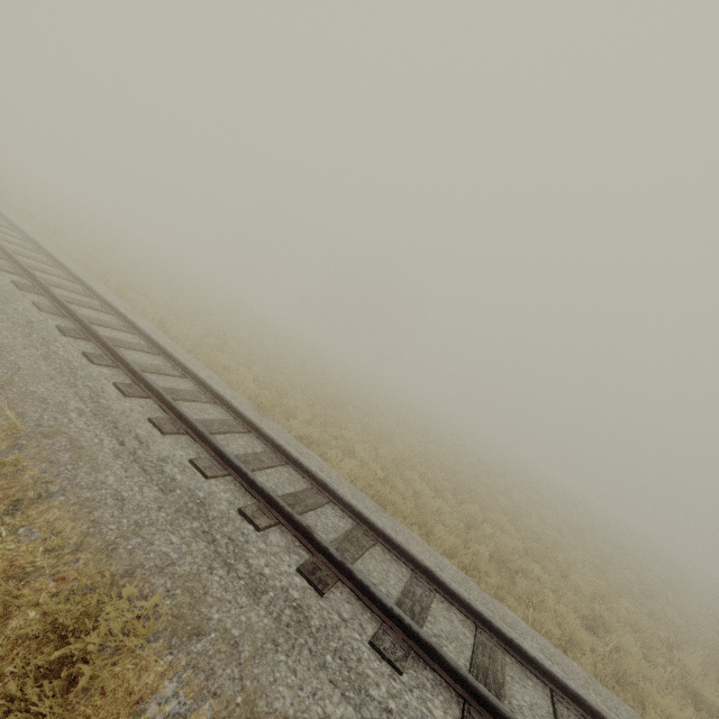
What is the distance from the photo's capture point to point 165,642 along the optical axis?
9.70 feet

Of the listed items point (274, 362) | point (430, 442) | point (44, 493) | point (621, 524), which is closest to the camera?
point (44, 493)

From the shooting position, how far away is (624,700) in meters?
6.31

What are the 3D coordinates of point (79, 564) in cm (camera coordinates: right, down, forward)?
(-255, 186, 327)

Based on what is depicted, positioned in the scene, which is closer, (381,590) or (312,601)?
(312,601)

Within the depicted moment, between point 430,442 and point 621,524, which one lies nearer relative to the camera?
point 430,442

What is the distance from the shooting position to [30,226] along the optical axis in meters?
15.5

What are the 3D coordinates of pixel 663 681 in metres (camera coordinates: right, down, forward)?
(6.28, 6.66, 7.43)

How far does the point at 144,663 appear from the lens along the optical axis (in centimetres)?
283

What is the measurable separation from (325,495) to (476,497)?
956cm

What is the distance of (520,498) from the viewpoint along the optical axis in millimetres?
18422

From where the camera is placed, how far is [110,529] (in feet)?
11.8

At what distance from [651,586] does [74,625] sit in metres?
20.9

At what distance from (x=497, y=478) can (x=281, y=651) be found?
21268mm

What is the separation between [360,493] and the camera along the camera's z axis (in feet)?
25.8

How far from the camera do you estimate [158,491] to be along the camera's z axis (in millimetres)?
4453

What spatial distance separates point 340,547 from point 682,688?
9801 mm

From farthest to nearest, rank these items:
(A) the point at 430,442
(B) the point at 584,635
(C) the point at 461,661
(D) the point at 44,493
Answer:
1. (A) the point at 430,442
2. (B) the point at 584,635
3. (C) the point at 461,661
4. (D) the point at 44,493

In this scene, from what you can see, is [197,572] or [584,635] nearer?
[197,572]

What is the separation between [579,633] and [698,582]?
31945 millimetres
